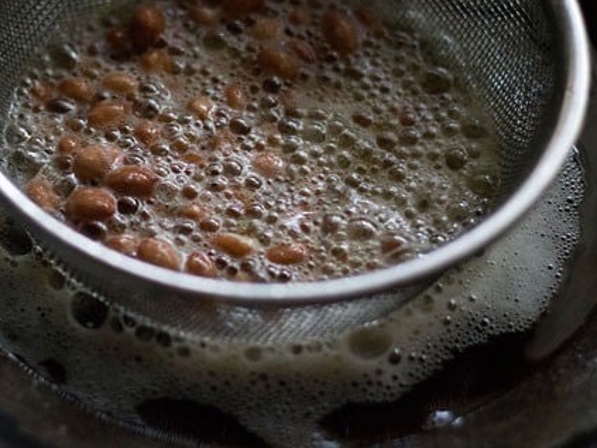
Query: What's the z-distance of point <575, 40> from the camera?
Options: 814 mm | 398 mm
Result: 398 mm
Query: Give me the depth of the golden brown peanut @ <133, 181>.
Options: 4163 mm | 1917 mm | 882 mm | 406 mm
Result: 406 mm
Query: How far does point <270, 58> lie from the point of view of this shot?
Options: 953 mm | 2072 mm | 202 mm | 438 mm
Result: 438 mm
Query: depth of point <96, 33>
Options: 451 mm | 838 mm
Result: 451 mm
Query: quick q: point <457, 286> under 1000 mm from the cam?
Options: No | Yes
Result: Yes
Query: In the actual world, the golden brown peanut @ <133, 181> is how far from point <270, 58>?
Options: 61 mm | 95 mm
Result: 61 mm
